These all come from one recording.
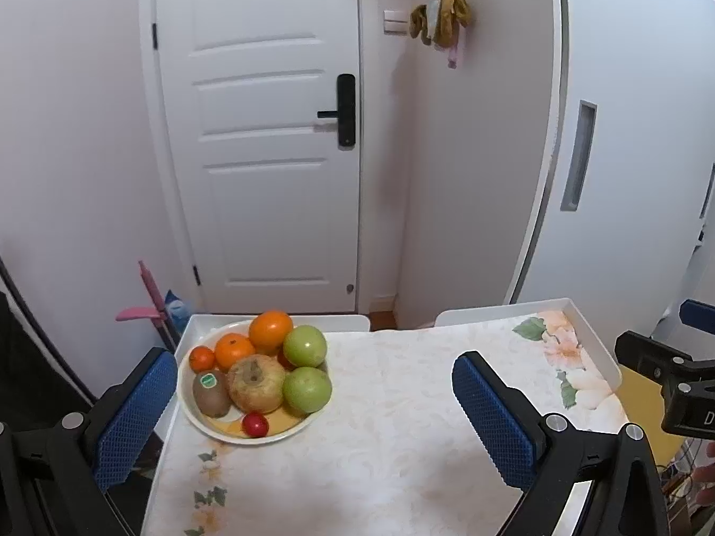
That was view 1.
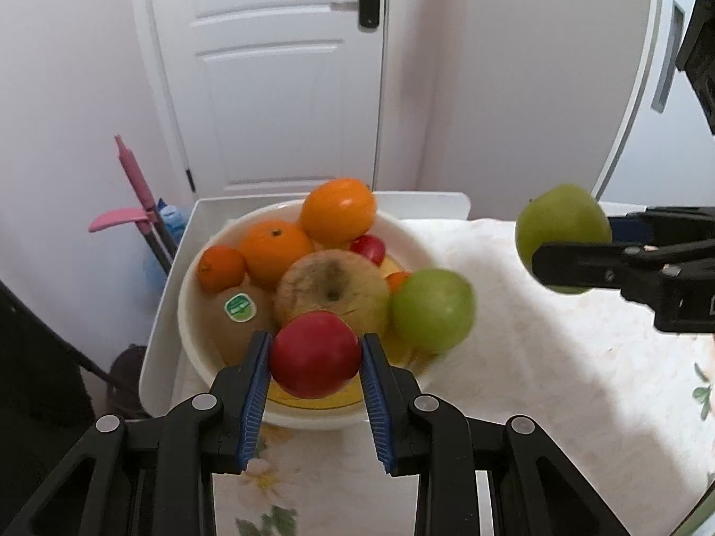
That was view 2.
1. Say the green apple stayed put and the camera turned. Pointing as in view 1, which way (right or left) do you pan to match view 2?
left
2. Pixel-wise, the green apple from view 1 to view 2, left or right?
right
